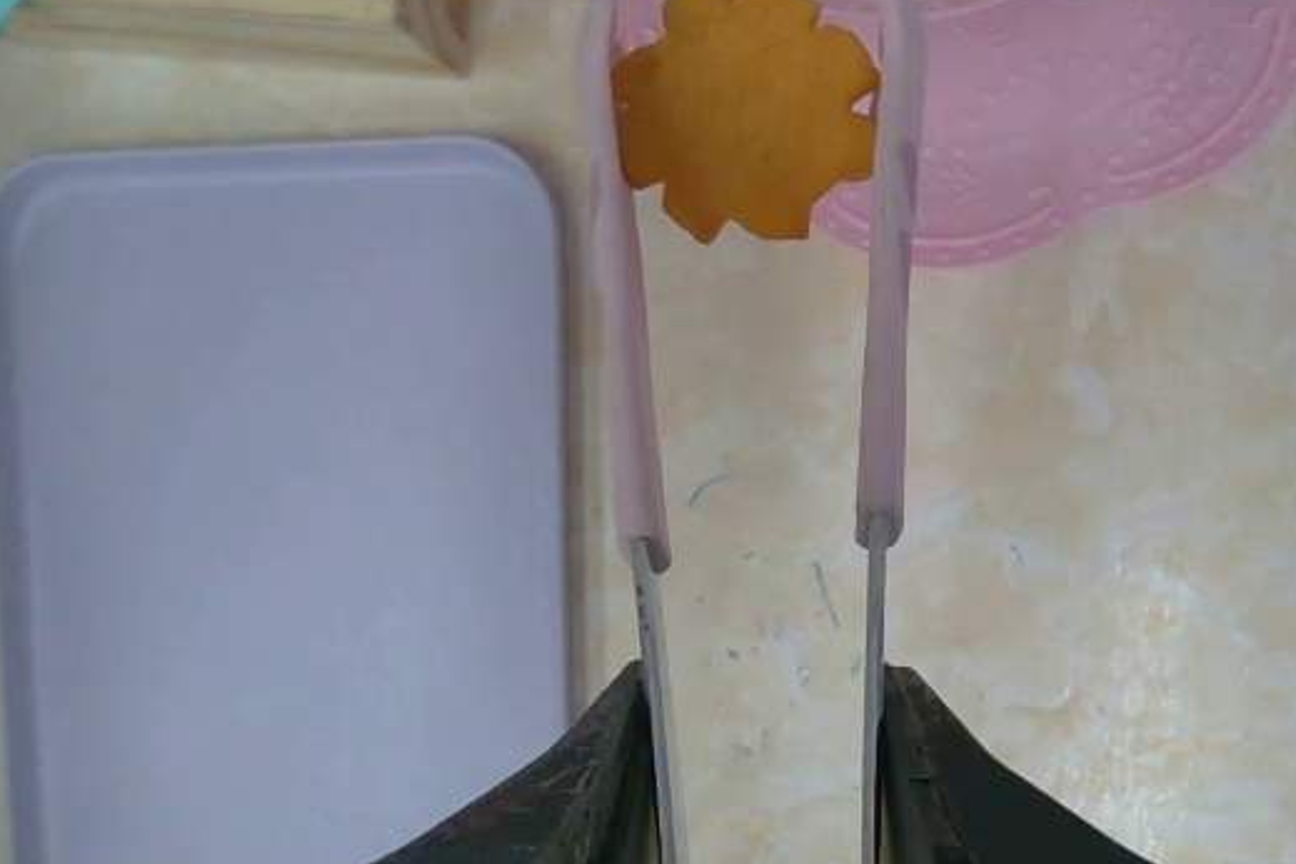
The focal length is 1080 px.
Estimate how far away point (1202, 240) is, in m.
0.351
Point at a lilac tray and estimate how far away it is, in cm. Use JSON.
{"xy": [275, 438], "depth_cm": 39.2}
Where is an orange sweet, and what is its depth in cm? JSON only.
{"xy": [745, 133], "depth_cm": 15.3}
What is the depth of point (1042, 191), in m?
0.345
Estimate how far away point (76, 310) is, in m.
0.396
